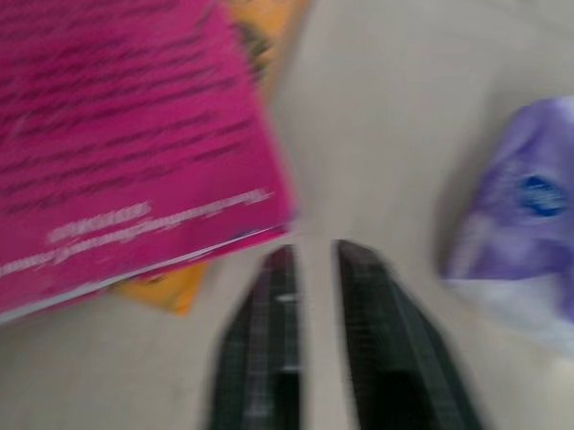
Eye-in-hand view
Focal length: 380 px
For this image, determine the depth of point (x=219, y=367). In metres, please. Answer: 0.063 m.
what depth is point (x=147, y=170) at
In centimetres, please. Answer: 12.9 cm.
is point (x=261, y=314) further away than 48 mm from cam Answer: Yes.
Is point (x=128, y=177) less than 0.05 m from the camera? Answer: No.
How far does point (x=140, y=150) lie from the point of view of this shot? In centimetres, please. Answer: 13.1 cm.
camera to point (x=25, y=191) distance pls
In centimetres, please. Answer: 12.4 cm.
